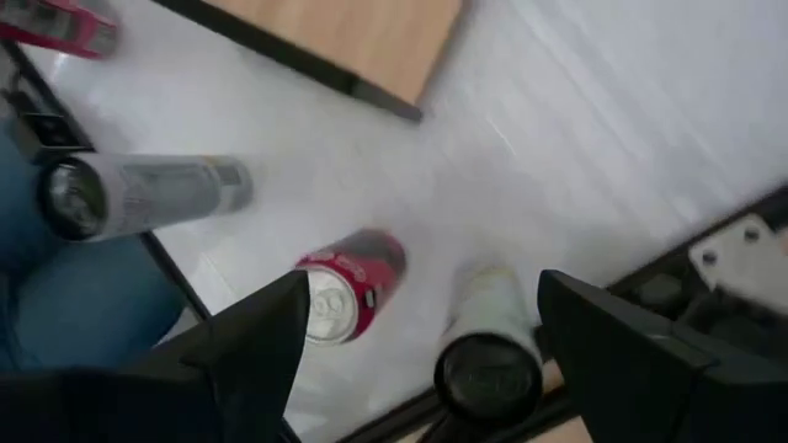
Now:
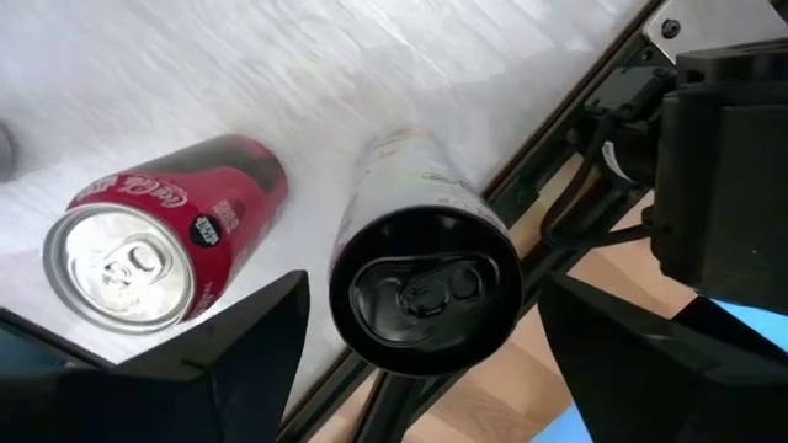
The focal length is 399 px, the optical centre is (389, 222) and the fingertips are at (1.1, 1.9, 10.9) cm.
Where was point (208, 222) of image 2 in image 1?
[371, 294]
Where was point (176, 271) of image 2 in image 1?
[348, 315]
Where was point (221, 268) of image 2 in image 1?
[368, 321]
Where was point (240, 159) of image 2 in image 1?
[388, 253]
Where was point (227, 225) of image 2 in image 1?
[378, 296]
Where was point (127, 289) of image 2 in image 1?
[317, 316]
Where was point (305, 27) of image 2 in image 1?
[454, 181]
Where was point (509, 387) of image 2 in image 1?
out of view
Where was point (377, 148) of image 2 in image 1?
[477, 276]
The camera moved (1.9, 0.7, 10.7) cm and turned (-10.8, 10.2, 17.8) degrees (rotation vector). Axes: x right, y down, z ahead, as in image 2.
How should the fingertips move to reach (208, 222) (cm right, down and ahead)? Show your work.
Same point in image 1: (371, 294)
Lens distortion: small
Without the rotation = (371, 294) rotated by (10.8, -10.2, -17.8) degrees = (312, 233)
Disparity in x = 312 − 208 = 104 px
Pixels from centre = 312 − 389 = -77 px
Depth = (focal length × move right − pixels from centre × move ahead) / disparity = (399 × 1.9 − (-77) × 10.7) / 104 = (758.1 − (-823.9)) / 104 = 1582 / 104 = 15.2 cm
Right of the camera = (x − centre x) × depth / focal length = (208 − 389) × 15.2 / 399 = -6.9 cm
Down from the camera = (y − centre y) × depth / focal length = (222 − 222) × 15.2 / 399 = 0.0 cm
Offset = (right, down, depth) − fingertips = (-6.9, 0.0, 15.2) − (1.1, 1.9, 10.9) = (-8.0, -1.9, 4.3) cm
Would closing now pinch that exact spot? no
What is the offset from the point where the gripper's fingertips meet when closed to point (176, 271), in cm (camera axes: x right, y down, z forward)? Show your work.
Same point in image 1: (348, 315)
Lens distortion: small
Without the rotation = (348, 315) rotated by (10.8, -10.2, -17.8) degrees = (297, 260)
Disparity in x = 297 − 176 = 121 px
Pixels from centre = 297 − 389 = -92 px
Depth = (focal length × move right − pixels from centre × move ahead) / disparity = (399 × 1.9 − (-92) × 10.7) / 121 = (758.1 − (-984.4)) / 121 = 1742.5 / 121 = 14.4 cm
Right of the camera = (x − centre x) × depth / focal length = (176 − 389) × 14.4 / 399 = -7.7 cm
Down from the camera = (y − centre y) × depth / focal length = (271 − 222) × 14.4 / 399 = 1.8 cm
Offset = (right, down, depth) − fingertips = (-7.7, 1.8, 14.4) − (1.1, 1.9, 10.9) = (-8.8, -0.1, 3.5) cm
Would closing now pinch that exact spot? no
